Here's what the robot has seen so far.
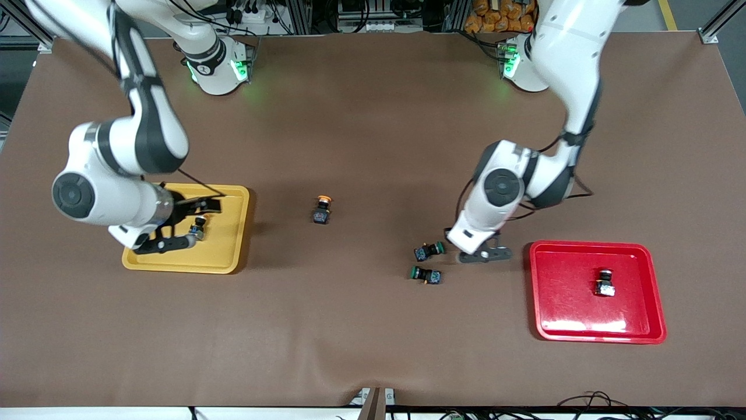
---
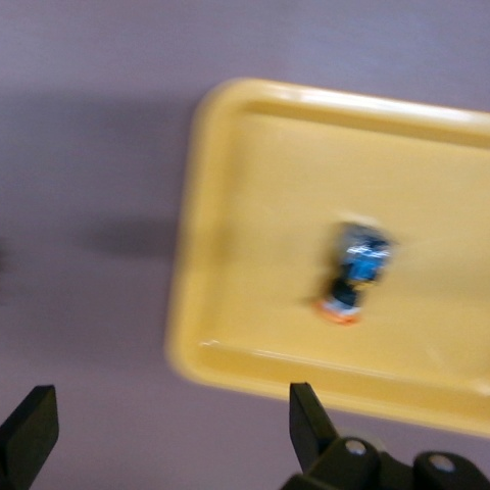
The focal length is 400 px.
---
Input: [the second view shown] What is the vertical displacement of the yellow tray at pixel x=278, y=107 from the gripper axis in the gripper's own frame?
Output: 14.6 cm up
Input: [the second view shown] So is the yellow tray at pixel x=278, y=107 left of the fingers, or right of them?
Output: Right
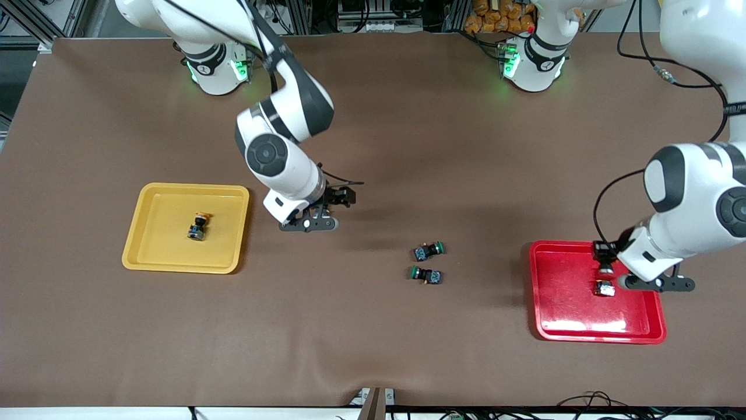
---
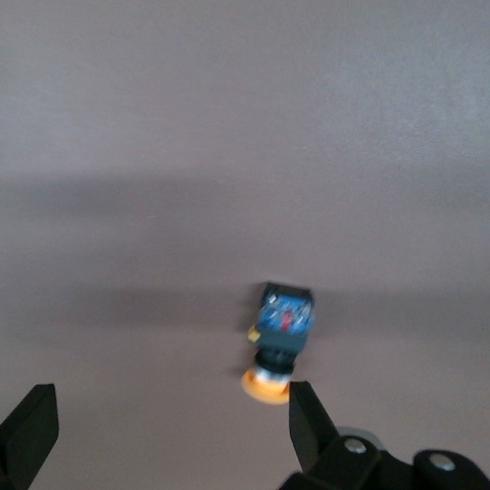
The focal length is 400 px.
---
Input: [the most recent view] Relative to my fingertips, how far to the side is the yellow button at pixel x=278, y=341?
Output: 6.6 cm to the right
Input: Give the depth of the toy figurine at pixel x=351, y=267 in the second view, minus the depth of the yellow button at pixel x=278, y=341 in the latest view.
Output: 4.7 cm
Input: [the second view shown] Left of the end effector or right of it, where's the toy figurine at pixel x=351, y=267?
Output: Right
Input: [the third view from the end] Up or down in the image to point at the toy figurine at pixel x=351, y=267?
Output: Up
